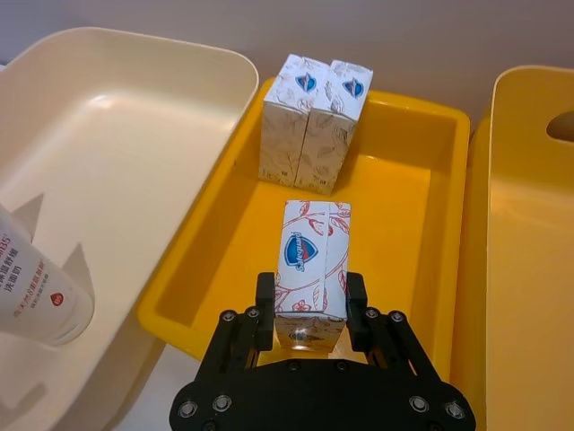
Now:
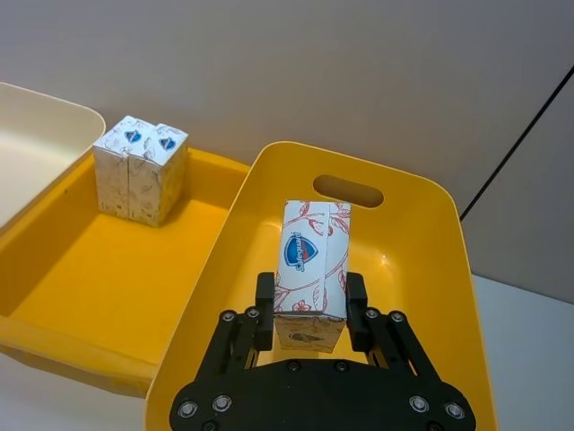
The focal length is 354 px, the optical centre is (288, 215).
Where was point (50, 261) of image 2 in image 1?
[223, 247]
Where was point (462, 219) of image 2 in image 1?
out of view
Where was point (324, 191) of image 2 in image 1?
[556, 134]
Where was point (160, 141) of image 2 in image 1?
[345, 85]
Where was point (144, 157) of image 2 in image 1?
[332, 111]
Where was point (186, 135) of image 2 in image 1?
[371, 72]
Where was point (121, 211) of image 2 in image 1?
[286, 178]
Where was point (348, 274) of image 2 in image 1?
on the gripper
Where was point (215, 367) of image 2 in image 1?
on the gripper
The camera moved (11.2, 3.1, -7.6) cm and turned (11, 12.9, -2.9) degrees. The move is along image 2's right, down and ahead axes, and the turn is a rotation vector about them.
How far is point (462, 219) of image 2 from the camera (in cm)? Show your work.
Match in image 1: out of view, so can't triangulate
Depth by eye: about 39.8 cm
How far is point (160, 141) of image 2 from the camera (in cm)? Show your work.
Match in image 1: (345, 85)
Lens distortion: small
With the camera's turn undone = (345, 85) rotated by (-11, -12.9, 2.9) degrees = (268, 160)
Disparity in x = 268 - 160 = 108 px
Pixels from centre = 268 - 288 = -20 px
Depth = (focal length * move right - pixels from centre * move ahead) / disparity = (354 * 11.2 - (-20) * (-7.6)) / 108 = (3964.8 - 152) / 108 = 3812.8 / 108 = 35.3 cm
